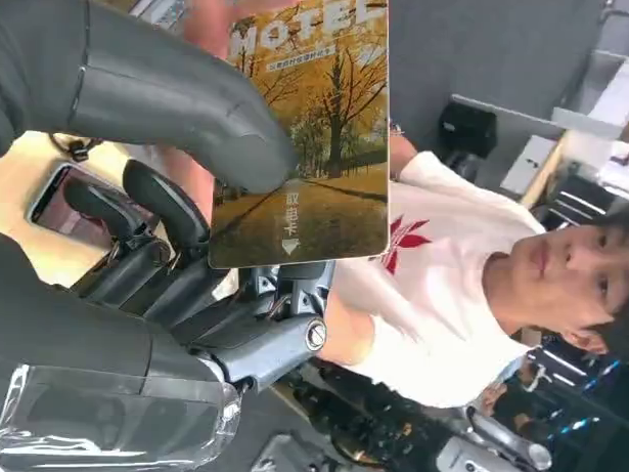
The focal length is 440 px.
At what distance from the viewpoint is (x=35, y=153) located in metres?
0.44

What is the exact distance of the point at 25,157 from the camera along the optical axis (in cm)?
43.2

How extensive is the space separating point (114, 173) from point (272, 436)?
304.1 cm

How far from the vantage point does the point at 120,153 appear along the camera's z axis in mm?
510

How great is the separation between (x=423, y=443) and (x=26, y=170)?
1763mm

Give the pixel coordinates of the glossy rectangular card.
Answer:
(312, 133)

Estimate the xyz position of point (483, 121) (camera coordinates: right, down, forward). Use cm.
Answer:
(110.8, -75.5, 297.1)

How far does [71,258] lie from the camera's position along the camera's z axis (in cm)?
51.8

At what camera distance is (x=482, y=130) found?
296.5 cm

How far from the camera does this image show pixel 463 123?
304.0 centimetres

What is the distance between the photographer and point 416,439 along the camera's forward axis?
1.79 metres

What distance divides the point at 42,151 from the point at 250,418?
2679 millimetres

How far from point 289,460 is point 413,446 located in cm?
178.5

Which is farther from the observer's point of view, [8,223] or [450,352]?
[450,352]

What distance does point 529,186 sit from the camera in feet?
9.00

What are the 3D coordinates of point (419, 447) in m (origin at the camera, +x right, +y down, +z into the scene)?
(0.416, 0.841, 1.765)

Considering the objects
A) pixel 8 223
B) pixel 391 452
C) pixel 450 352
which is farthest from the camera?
pixel 391 452
